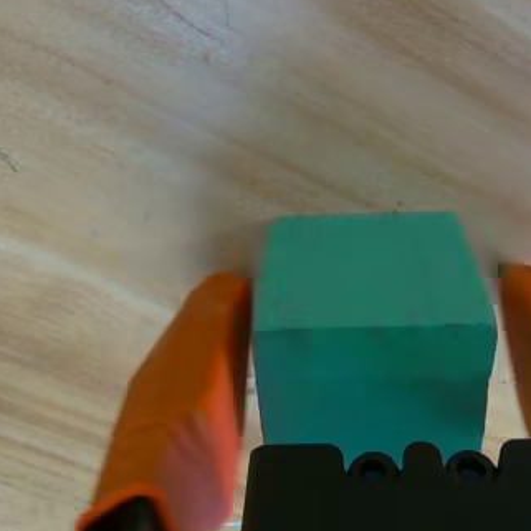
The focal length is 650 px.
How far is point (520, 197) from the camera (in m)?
0.14
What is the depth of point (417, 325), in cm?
10.7
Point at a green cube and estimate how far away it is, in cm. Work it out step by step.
Location: (374, 338)
Opposite edges: (253, 338), (495, 338)
Apparent size = 495 - 253 = 242 px
Actual size: about 4.0 cm
Depth = focal length * actual size / apparent size = 650 * 4.0 / 242 = 10.7 cm
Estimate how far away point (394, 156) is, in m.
0.13
